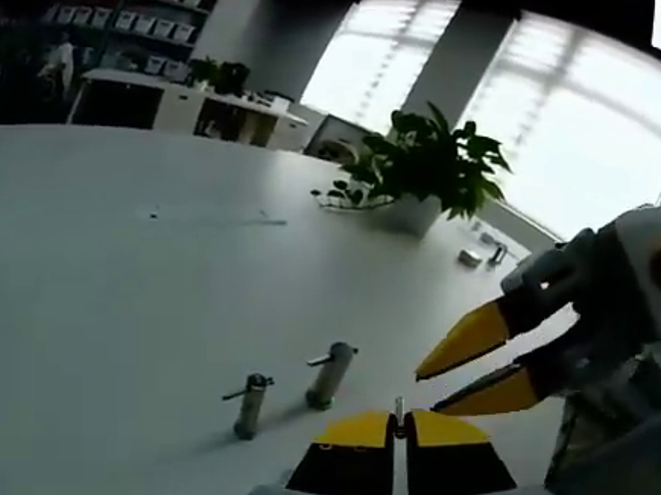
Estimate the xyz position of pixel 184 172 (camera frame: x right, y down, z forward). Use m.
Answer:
(-0.329, -0.167, 0.650)

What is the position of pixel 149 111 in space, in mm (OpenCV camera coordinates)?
(-1802, -1306, 2555)

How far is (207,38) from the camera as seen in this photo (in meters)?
4.103

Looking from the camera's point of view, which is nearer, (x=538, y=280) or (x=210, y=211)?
(x=538, y=280)

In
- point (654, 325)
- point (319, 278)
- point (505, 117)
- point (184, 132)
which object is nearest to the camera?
point (654, 325)

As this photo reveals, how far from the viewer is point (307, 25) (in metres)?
4.276

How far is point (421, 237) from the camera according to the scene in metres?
0.896

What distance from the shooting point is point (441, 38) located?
2.565 m

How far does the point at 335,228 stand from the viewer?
0.684 meters

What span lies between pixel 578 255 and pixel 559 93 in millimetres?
2681

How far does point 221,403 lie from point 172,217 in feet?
1.082

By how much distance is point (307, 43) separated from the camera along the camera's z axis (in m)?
4.217

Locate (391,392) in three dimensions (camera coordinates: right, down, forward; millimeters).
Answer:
(59, 151, 307)

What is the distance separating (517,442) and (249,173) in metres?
0.801

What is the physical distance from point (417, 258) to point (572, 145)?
209.4cm

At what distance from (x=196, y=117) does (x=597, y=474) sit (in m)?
3.131

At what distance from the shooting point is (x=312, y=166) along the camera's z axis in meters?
1.193

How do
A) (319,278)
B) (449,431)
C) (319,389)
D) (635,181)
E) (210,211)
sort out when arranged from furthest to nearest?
(635,181) > (210,211) > (319,278) > (319,389) > (449,431)

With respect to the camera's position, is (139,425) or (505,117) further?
(505,117)

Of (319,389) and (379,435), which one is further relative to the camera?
(319,389)

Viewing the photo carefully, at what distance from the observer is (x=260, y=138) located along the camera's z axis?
328.8cm

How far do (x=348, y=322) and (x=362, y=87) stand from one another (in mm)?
3643

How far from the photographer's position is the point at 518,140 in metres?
2.135
